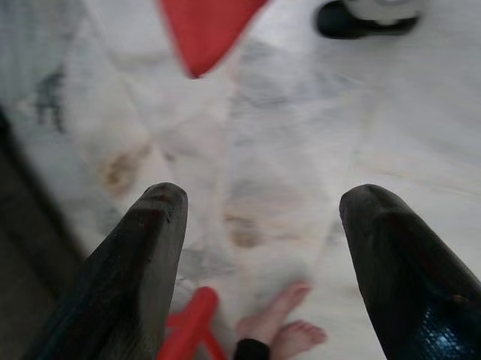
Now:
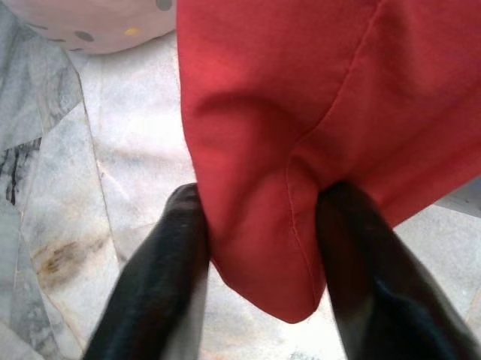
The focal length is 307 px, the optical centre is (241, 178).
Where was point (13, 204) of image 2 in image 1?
[62, 133]
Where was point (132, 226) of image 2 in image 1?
[170, 127]
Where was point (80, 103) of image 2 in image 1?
[85, 15]
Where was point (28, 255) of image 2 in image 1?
[91, 173]
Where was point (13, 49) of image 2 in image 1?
out of view
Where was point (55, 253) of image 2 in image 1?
[112, 166]
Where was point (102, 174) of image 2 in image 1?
[129, 84]
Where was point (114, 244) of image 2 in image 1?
[159, 147]
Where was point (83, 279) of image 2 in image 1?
[142, 183]
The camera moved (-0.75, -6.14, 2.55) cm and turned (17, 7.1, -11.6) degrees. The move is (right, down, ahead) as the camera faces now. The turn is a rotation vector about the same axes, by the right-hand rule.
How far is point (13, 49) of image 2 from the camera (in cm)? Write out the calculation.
In image 1: out of view, so can't triangulate
Depth ≈ 84.6 cm
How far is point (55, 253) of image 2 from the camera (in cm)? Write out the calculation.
In image 1: (112, 166)
Lens distortion: small
With the camera's turn undone = (112, 166) rotated by (-17, -7.1, 11.6) degrees = (57, 228)
Shift in y = 228 − 253 = -25 px
Pixels from centre = 228 − 178 = 50 px
Depth = (focal length × move down − pixels from centre × move ahead) / shift = (307 × (-6.14) − 50 × 2.55) / (-25) = (-1884.98 − 127.5) / (-25) = -2012.48 / (-25) = 80.5 cm
